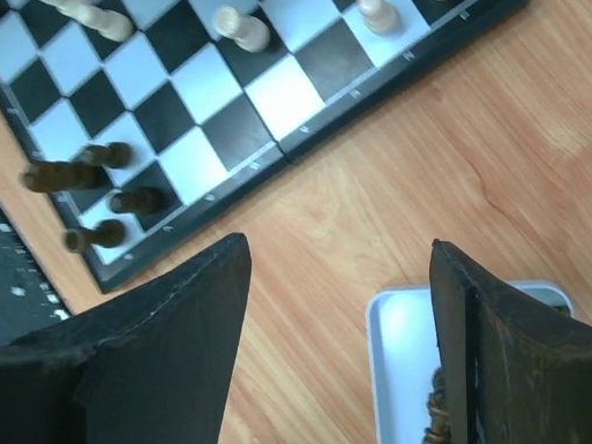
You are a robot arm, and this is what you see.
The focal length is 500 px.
To bring the tool in line with the dark pawn at pixel x=105, y=236, nudge it left.
The white tray at pixel x=404, y=359 is at a depth of 263 mm.
Depth-wise, along the approach, the board at pixel x=220, y=111 lies in front of the fingers by 118 mm.
The approach-axis offset between the TCP and the dark pawn at pixel x=105, y=236 is 71 mm.
The lateral correction needed for the board at pixel x=220, y=111 is to the left.
